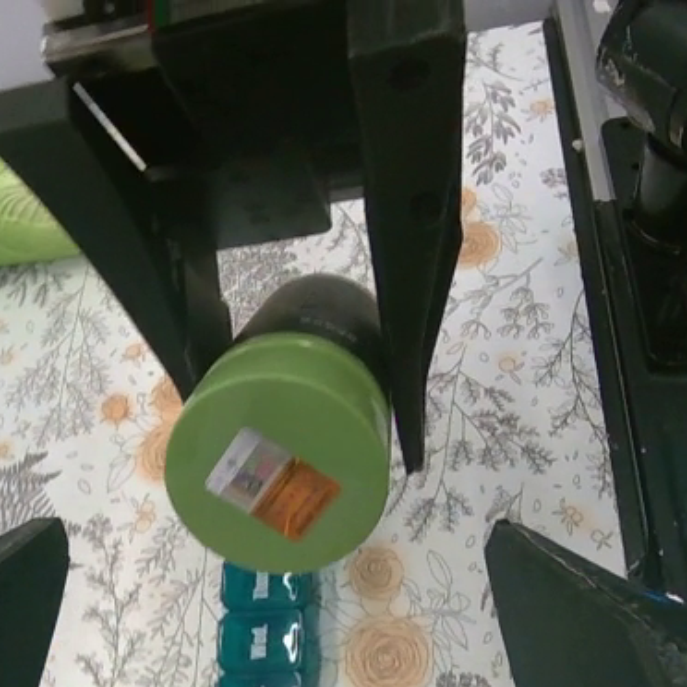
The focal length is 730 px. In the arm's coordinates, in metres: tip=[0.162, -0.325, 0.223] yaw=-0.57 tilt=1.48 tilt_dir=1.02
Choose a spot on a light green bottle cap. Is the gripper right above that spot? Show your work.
Light green bottle cap: at (276, 479)
Spot straight below the gripper: (296, 571)
Offset right in the image ≈ -0.001 m
Offset up in the image ≈ 0.014 m
Image right, in the arm's axes = (cos(yaw), sin(yaw)) = (cos(-0.57), sin(-0.57)) = (0.842, -0.540)
Image up, in the arm's axes = (-sin(yaw), cos(yaw)) = (0.540, 0.842)
Move = offset right × image right + offset up × image up = -0.001 × (0.842, -0.540) + 0.014 × (0.540, 0.842) = (0.007, 0.012) m
Goal = tip + move = (0.162, -0.325) + (0.007, 0.012) = (0.169, -0.313) m
Length of the move = √(0.007² + 0.012²) = 0.014 m
Lined up (within 0.02 m)? 0.014 < 0.02, so yes
